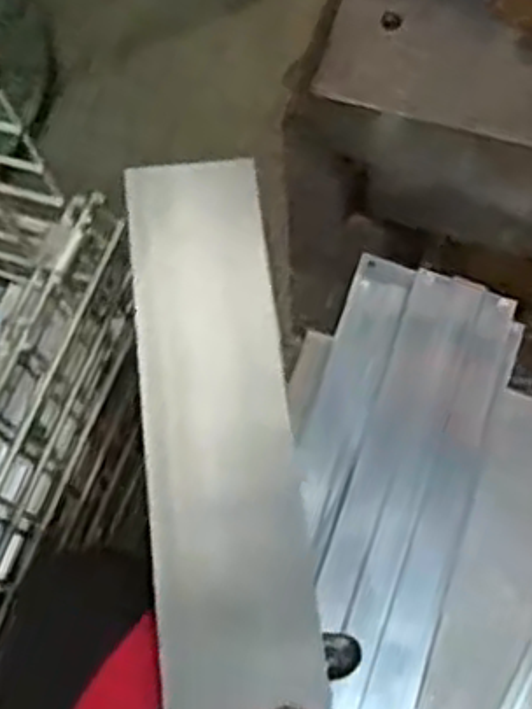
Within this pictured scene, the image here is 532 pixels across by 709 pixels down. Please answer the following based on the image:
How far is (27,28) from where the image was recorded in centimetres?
141.2

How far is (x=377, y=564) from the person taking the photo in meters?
0.596

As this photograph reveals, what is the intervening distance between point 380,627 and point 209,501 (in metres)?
0.177

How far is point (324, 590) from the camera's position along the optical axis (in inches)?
23.44

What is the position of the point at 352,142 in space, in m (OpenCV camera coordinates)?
(0.055, -0.133, 0.680)

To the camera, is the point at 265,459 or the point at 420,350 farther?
the point at 420,350

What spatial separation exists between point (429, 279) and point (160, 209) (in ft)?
0.665

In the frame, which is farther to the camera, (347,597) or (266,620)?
(347,597)

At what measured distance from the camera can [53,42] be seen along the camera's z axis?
1416mm

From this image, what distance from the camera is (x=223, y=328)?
0.493m

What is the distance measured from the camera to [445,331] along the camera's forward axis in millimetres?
635

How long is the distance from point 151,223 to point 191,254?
0.026m

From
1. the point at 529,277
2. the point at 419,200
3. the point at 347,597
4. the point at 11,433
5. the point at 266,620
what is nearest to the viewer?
the point at 266,620

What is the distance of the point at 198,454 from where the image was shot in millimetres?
466

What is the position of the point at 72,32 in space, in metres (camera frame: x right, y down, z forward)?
(-0.248, -0.415, 1.422)

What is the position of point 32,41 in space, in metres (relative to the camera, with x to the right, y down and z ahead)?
(-0.296, -0.400, 1.410)

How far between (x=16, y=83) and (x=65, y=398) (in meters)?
0.657

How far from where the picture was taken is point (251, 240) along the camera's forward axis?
51.2 centimetres

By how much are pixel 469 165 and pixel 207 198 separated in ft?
0.609

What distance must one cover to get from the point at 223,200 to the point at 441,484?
20.7 centimetres

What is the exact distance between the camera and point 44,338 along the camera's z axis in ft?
2.723

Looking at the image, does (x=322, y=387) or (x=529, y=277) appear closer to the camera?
(x=322, y=387)

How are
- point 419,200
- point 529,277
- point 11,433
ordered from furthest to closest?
point 529,277, point 11,433, point 419,200
